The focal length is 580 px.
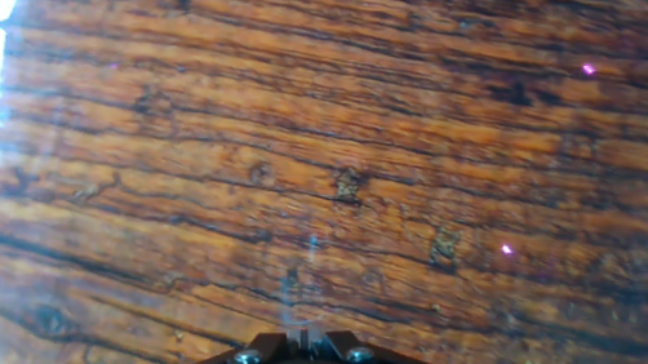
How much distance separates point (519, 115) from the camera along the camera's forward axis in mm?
384

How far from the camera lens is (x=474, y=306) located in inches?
15.56

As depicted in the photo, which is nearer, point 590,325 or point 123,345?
point 590,325

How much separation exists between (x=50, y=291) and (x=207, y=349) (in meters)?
0.121

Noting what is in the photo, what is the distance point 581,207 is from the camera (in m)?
0.385

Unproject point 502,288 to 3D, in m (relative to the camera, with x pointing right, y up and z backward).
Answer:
(0.119, -0.071, -0.393)

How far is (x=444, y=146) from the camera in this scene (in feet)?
1.277

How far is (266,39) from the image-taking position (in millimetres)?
393

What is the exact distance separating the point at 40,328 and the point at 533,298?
1.137 ft

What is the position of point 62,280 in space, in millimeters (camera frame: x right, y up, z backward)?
(-187, -71, -418)

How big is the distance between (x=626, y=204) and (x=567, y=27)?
0.395 feet

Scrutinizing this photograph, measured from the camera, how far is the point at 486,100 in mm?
385

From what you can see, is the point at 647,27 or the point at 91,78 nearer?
the point at 647,27

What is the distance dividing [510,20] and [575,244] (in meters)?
0.153

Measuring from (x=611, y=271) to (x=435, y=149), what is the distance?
0.457 feet

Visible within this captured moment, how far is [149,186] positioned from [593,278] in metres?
0.306

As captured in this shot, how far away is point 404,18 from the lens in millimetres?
385

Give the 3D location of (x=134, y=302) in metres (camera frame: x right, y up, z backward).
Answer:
(-0.134, -0.086, -0.414)

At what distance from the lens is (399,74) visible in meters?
0.388

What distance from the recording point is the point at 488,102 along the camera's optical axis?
0.385 meters
